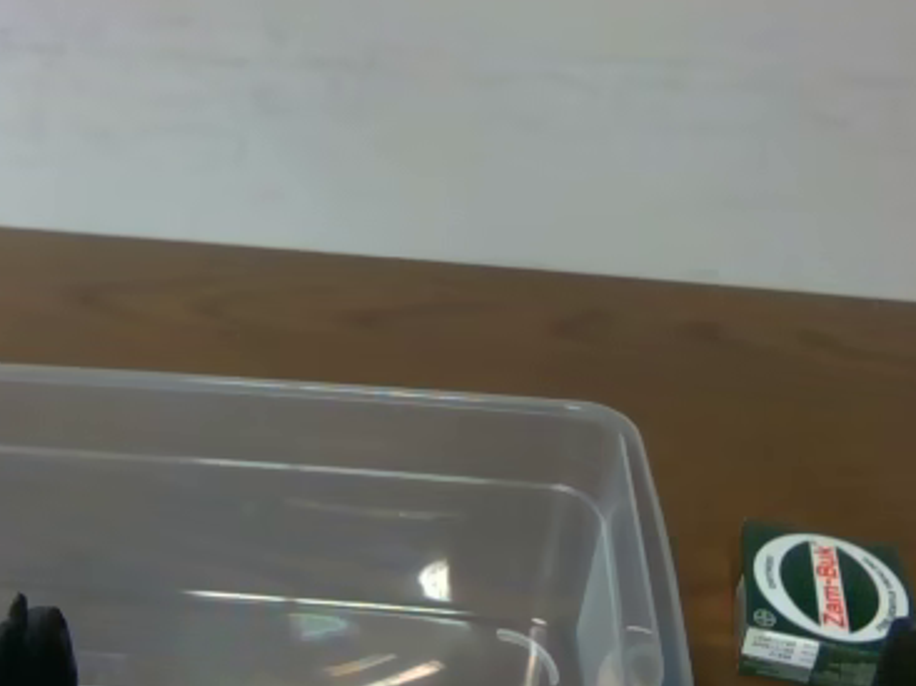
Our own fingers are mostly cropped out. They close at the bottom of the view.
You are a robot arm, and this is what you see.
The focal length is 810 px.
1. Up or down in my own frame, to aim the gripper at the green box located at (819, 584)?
Down
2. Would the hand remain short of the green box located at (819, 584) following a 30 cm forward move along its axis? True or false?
False
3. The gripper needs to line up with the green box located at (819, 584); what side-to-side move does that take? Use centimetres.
Right 13.0 cm
